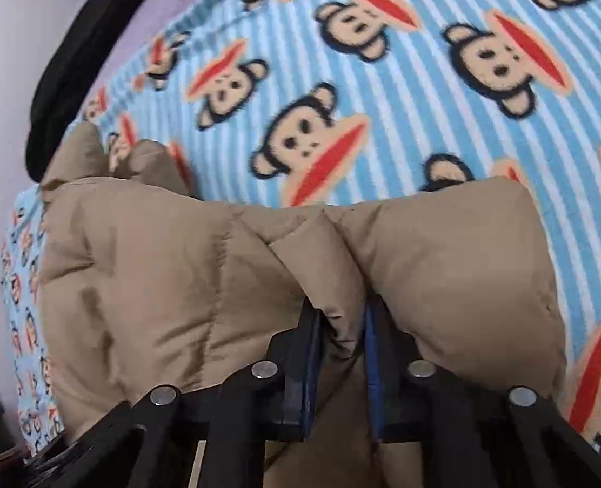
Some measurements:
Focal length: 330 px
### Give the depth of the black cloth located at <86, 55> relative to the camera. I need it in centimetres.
Its depth is about 40.7 centimetres.

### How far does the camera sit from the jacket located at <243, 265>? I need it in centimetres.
About 12.5 centimetres.

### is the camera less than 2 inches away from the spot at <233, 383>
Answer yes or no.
no

